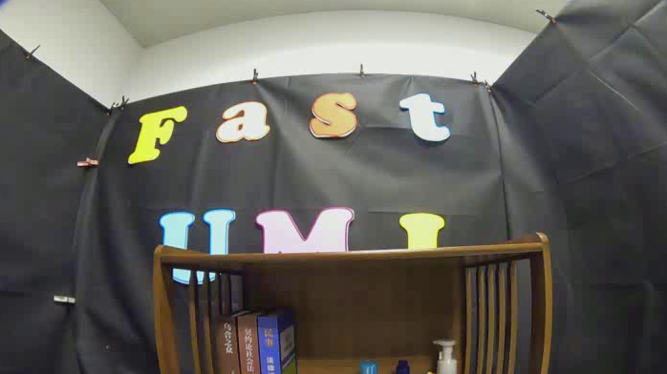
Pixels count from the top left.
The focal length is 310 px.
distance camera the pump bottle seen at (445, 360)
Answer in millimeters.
The depth is 505 mm.
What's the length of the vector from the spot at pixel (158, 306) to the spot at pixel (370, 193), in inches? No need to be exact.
35 in
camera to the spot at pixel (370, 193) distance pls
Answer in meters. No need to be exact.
Close to 1.14 m.
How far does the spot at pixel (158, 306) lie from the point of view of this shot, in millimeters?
Around 339 mm.
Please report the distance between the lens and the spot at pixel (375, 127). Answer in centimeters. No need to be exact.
129 cm from the camera.
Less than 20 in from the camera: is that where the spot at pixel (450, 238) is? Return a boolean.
False
